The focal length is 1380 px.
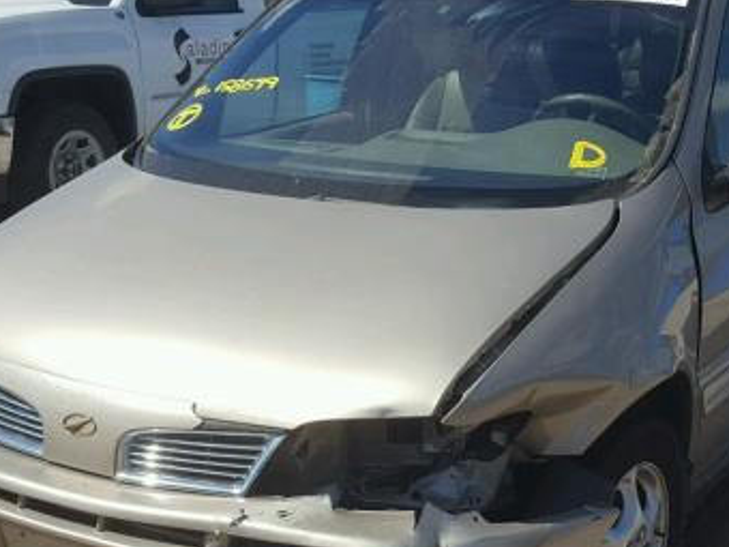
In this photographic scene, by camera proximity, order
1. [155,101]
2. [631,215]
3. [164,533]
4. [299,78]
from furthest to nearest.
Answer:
[155,101]
[299,78]
[631,215]
[164,533]

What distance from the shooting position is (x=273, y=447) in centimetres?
286

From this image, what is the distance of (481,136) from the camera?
3.94 metres

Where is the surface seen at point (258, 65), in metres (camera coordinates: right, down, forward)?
(-0.35, -0.69, 4.63)

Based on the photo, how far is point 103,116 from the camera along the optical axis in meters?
8.99

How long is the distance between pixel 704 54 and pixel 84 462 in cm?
210

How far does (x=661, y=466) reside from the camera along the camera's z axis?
11.5 feet

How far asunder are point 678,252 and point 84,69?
18.9ft

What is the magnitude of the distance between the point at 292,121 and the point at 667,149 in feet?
4.03

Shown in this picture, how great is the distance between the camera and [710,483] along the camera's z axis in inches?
159

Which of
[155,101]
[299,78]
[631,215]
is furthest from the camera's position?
[155,101]

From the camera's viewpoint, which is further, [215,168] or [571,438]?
[215,168]

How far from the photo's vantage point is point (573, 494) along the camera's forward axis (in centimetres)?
303

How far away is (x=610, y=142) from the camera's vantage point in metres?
3.78

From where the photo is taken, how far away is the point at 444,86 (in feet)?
13.5

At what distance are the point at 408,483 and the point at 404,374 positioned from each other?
9.3 inches

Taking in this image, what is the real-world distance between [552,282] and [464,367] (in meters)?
0.41

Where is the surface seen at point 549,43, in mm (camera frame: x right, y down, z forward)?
(546, -674, 4075)

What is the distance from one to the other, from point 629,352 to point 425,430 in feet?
2.06

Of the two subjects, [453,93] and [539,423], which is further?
[453,93]

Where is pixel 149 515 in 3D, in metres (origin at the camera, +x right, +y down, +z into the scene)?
(-0.45, 0.51, 2.89)

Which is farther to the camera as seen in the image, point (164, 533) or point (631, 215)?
point (631, 215)

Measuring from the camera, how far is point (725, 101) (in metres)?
3.99
